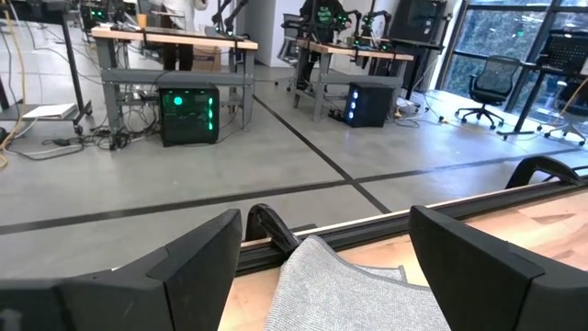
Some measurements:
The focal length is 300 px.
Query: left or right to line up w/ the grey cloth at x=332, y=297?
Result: Right
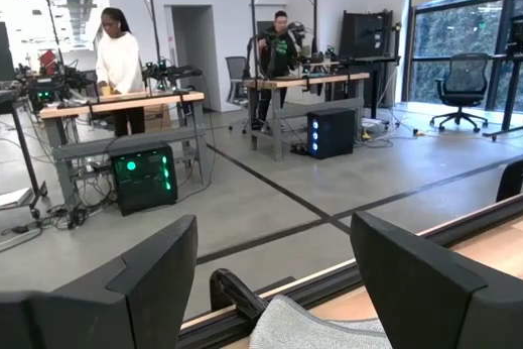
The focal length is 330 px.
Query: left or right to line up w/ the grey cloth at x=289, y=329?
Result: Right
